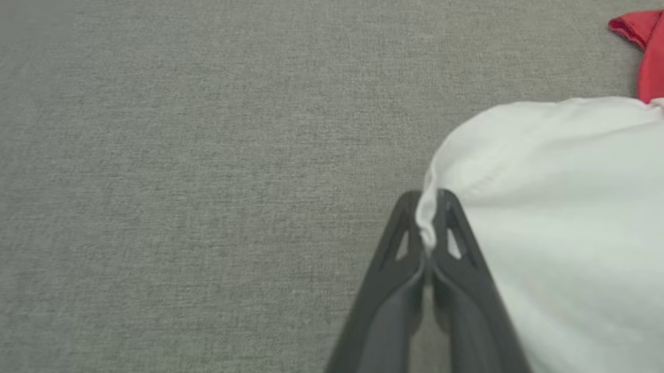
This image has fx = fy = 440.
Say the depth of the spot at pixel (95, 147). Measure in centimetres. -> 22.2
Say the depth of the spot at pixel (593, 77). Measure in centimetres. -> 21.9
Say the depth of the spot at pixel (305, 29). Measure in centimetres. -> 25.8
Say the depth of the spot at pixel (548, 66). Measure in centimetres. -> 22.6
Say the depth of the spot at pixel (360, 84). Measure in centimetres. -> 22.8
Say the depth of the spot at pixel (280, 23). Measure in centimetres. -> 26.2
